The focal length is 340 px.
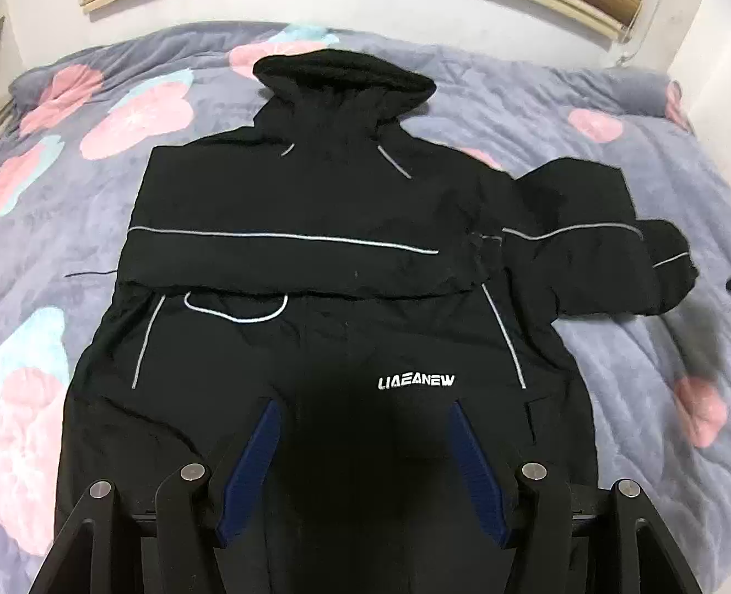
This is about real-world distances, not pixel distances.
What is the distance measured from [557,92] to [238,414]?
856mm

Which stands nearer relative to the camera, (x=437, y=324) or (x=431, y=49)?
(x=437, y=324)

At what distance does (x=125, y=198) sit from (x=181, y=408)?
31.4cm

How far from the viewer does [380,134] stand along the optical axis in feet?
1.483

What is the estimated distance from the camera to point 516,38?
61.8 cm

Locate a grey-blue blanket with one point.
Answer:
[650, 170]

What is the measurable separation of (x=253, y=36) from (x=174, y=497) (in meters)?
0.849

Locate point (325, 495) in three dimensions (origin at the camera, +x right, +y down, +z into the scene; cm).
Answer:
(-3.2, 15.6, 23.5)

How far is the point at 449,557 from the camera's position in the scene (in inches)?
8.07

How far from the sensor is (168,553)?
4.4 centimetres

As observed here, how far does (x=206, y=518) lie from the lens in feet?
0.194

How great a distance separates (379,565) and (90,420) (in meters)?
0.284

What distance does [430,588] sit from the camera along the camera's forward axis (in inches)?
7.42

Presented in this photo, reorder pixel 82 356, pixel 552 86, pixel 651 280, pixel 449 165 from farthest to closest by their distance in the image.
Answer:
pixel 552 86 > pixel 449 165 > pixel 651 280 > pixel 82 356

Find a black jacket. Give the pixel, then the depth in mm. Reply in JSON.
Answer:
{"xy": [319, 280], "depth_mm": 325}

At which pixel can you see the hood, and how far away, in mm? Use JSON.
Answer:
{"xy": [344, 76], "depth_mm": 479}

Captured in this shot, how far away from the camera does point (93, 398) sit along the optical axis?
23.6 centimetres

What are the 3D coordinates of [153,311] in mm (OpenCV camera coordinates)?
(-214, 12, 296)

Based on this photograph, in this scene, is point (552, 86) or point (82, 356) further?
point (552, 86)

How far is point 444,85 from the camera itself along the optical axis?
1.897 ft
